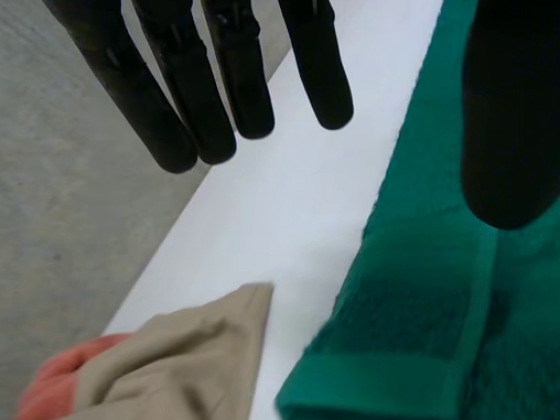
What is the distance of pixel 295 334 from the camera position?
10.85 inches

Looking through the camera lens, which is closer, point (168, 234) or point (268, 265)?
point (268, 265)

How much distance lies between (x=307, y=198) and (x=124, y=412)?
20.6cm

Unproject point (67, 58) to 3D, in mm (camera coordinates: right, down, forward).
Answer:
(-258, -184, 535)

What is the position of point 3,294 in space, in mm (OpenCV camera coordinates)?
(-319, 98, 514)

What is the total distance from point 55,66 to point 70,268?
0.807 feet

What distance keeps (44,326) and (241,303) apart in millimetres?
341

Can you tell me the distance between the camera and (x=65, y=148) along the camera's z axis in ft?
1.78

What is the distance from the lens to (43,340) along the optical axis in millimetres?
535

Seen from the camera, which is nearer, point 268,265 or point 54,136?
point 268,265

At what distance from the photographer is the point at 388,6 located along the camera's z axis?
48.4 cm

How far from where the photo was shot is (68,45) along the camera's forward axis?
53.4 centimetres

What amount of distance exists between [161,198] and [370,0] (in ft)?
1.26

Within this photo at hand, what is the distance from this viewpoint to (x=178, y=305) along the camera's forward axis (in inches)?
17.38

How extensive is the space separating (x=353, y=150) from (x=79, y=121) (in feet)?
1.20

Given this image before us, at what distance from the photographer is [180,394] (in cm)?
26.8

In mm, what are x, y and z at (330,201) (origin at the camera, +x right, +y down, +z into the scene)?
(40, -7, 343)

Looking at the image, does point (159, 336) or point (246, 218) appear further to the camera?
point (246, 218)

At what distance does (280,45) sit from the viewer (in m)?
0.75

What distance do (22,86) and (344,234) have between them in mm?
434

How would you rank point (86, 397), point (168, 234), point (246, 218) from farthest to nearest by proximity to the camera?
point (168, 234), point (246, 218), point (86, 397)

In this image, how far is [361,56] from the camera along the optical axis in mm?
465

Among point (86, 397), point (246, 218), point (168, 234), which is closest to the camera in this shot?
point (86, 397)
